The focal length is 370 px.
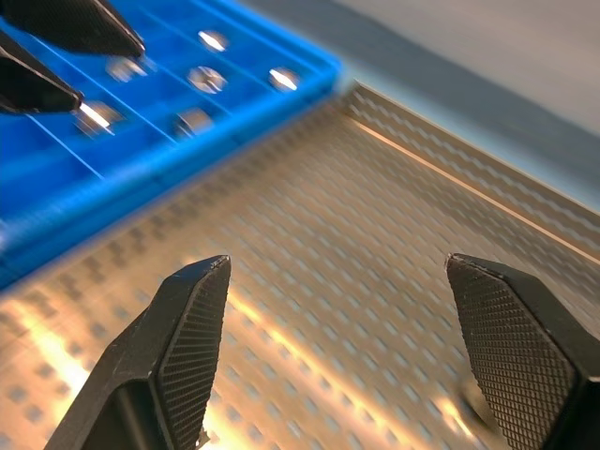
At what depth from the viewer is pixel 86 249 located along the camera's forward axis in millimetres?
260

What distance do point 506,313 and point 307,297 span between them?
0.212 metres

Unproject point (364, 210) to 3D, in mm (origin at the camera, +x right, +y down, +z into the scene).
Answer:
(65, -13, 351)

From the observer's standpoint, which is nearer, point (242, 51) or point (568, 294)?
point (568, 294)

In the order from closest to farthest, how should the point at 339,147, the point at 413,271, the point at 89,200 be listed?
1. the point at 89,200
2. the point at 413,271
3. the point at 339,147

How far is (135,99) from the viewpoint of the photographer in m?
0.364

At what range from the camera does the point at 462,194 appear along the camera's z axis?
387 millimetres

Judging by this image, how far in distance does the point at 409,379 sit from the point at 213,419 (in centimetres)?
13.2

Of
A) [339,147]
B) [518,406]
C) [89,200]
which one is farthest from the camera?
[339,147]

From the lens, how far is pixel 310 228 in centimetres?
32.5

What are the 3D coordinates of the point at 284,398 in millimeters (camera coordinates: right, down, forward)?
(-6, 110, 231)

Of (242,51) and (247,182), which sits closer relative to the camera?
(247,182)

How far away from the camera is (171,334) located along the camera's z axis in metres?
0.066

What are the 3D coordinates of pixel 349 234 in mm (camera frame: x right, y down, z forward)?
(48, 10, 329)

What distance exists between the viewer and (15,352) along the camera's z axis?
217 millimetres

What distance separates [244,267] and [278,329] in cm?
5.6

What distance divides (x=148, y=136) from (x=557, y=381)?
0.325 metres

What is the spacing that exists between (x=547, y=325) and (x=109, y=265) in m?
0.260

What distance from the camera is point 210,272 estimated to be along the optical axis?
0.086 metres

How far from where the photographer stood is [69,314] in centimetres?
23.4

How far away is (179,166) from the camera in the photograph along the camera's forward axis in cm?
28.8

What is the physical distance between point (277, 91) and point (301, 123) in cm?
6.6

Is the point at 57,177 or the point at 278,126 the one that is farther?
the point at 278,126
